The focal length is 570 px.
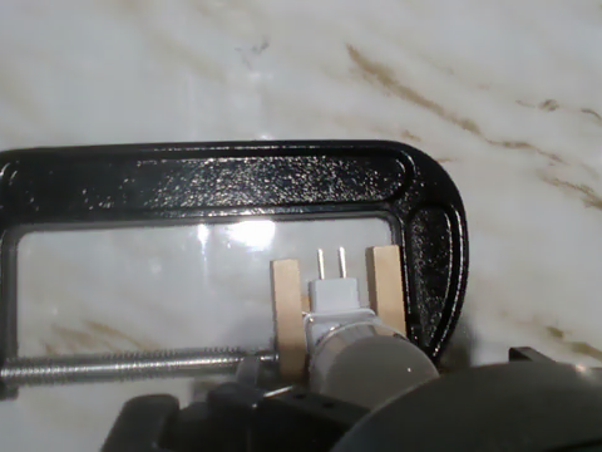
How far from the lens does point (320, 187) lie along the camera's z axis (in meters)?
0.328

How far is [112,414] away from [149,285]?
75 mm

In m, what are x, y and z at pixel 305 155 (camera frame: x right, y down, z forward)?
(0.003, -0.041, 0.329)

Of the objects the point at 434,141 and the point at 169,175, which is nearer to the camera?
the point at 169,175

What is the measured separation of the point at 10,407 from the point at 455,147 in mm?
299

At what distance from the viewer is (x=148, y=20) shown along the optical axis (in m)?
0.341

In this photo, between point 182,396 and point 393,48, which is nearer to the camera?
point 182,396

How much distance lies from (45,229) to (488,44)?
28.9 centimetres

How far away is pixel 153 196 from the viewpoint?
31.8 cm

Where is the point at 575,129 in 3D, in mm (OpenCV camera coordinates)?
(170, -59, 359)

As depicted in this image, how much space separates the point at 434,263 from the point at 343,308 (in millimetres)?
59

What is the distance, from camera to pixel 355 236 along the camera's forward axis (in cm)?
33.9

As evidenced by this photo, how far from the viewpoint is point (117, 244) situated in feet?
1.069

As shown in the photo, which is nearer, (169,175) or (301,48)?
(169,175)

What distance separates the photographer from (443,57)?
35.5 cm

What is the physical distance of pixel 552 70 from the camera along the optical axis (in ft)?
1.186

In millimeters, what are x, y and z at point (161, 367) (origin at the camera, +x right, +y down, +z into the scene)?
(-76, 76, 304)

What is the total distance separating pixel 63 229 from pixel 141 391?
0.337 feet

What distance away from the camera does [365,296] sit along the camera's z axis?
33.2 cm

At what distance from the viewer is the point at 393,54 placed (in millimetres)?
353

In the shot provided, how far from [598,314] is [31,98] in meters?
0.362
